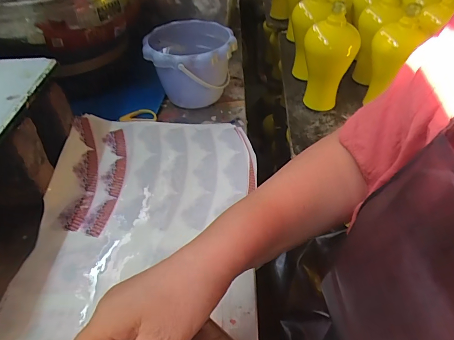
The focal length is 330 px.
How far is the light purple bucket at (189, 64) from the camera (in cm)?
61.9
